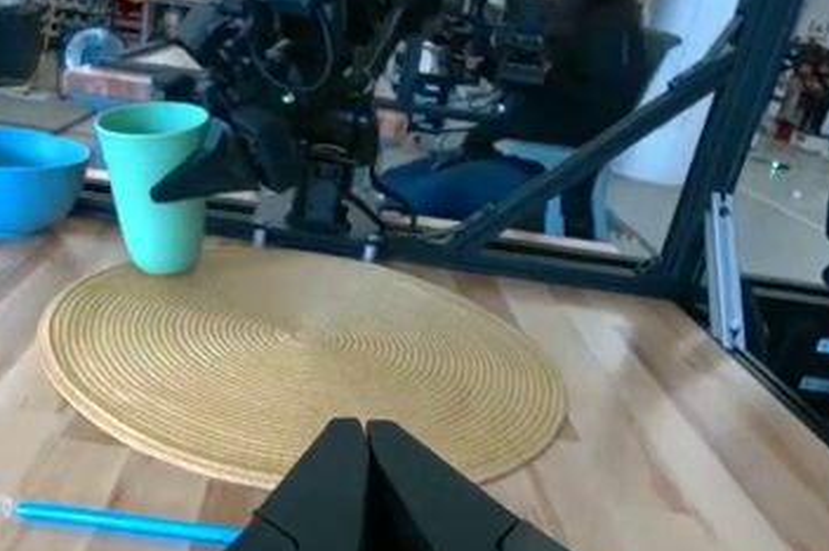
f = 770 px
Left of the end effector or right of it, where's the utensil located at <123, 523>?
left
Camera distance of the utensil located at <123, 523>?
~35.3 centimetres
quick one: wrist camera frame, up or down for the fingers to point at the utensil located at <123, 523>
down
